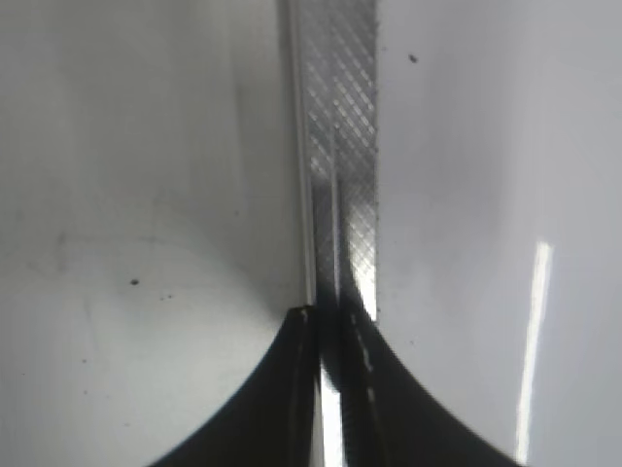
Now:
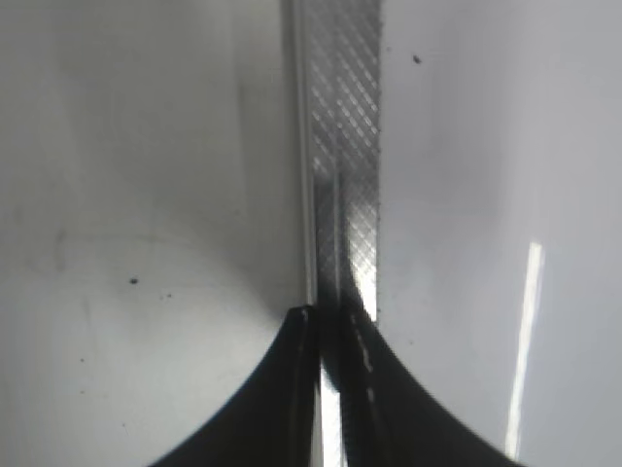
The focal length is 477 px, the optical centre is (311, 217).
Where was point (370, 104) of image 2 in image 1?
[367, 103]
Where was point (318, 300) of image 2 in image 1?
[317, 300]
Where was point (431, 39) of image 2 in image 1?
[428, 38]
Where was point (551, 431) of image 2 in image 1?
[555, 431]
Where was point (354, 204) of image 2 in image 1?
[352, 204]
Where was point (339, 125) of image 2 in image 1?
[336, 125]
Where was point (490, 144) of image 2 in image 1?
[489, 143]
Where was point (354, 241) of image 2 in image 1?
[353, 241]
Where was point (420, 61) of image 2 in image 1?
[416, 60]
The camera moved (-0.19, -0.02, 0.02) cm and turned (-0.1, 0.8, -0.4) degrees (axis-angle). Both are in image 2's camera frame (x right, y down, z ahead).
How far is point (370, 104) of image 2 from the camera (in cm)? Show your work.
Match in image 1: (367, 103)
Lens distortion: small
Corrected for the turn = (367, 103) rotated by (0.1, -0.8, 0.4) degrees = (361, 103)
Parallax in x = 361 - 370 = -9 px, too small to triangulate
Depth ≈ 10.2 cm
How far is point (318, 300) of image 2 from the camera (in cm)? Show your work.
Match in image 1: (317, 300)
Lens distortion: small
Corrected for the turn = (317, 300) rotated by (0.1, -0.8, 0.4) degrees = (310, 299)
Parallax in x = 310 - 318 = -8 px, too small to triangulate
Depth ≈ 11.6 cm
